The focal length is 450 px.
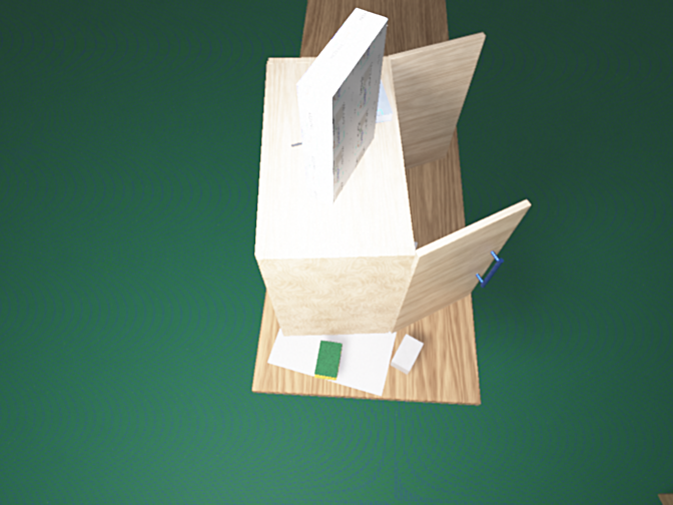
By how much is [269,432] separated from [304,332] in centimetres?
88.6

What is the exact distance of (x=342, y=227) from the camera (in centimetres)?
84.4

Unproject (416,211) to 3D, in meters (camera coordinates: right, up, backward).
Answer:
(0.254, 0.129, -1.417)

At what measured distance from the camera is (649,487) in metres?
1.775

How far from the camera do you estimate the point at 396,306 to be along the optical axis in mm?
1046

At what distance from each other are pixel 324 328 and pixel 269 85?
61.0cm

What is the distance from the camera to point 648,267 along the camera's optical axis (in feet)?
7.334

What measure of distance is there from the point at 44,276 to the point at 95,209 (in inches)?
16.32

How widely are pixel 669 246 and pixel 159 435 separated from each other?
2616 millimetres

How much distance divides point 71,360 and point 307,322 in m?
1.455

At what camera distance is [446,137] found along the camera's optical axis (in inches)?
55.76

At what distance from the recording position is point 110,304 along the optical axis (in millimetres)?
2139

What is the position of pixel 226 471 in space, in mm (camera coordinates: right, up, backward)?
(-440, -880, -1804)

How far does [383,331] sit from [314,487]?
3.084 feet

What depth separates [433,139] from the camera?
1401mm

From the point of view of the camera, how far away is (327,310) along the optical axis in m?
1.055

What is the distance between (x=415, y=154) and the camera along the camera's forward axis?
143.6 cm

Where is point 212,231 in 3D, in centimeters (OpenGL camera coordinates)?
(-64.0, 10.7, -232.6)
